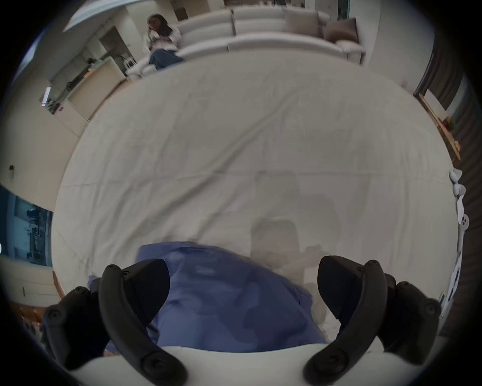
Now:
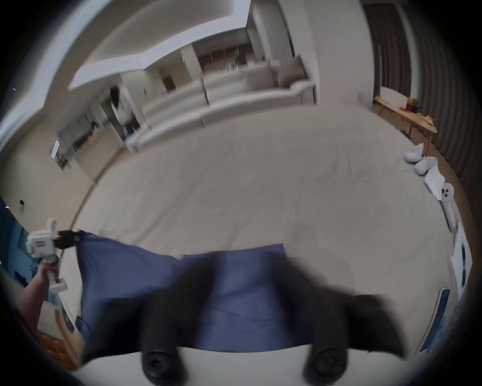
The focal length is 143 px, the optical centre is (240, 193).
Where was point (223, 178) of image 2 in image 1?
[339, 119]
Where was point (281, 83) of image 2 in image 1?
[327, 36]
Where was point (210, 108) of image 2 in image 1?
[238, 38]
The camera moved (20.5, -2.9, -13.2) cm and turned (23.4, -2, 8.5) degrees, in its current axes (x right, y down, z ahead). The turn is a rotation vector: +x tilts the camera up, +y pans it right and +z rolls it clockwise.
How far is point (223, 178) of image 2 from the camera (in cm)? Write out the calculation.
Match in image 1: (339, 119)
Lens distortion: too large to triangulate
Depth ≈ 35.2 cm
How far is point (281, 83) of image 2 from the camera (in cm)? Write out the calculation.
Match in image 1: (327, 36)
Lens distortion: too large to triangulate
Depth ≈ 135.2 cm
